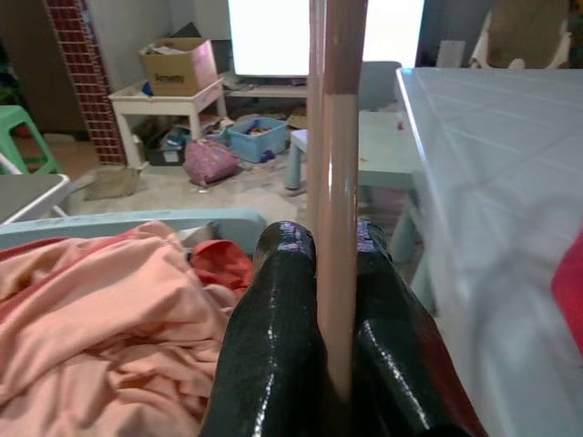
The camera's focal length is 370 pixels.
Q1. How much is the distance from point [163, 424] to point [53, 262]? (Unit: cm) A rough figure will do. Tell me briefly.
A1. The direct distance between point [163, 424] and point [53, 262] works out to 17 centimetres.

Q2. What is the distance between the camera and point [53, 262]? (Unit: cm) A rough figure will do. Tell me briefly.
A2. The depth of point [53, 262] is 32 centimetres.

Q3. Say which is more distant from the camera: point [449, 232] or point [230, 231]. Tell me briefly.
A3. Comparing point [230, 231] and point [449, 232], the more distant object is point [230, 231].

Q4. Which is closer: point [524, 237], point [524, 375]? Tell me briefly.
A4. Of point [524, 237] and point [524, 375], the lower depth value goes to point [524, 375].

Q5. Give me the depth of point [163, 424]. (Unit: cm) A rough figure will do. Tell me briefly.
A5. The depth of point [163, 424] is 24 centimetres.

Q6. Taking depth into account, what's the distance between point [199, 413] and point [449, 232]? (Unit: cm) A rough figure will do. Tell me briefly.
A6. The actual distance between point [199, 413] and point [449, 232] is close to 22 centimetres.

Q7. distance camera point [199, 413]
(Unit: cm) A rough figure will do. Tell me briefly.
A7. Relative to the camera, point [199, 413] sits at a depth of 27 centimetres.

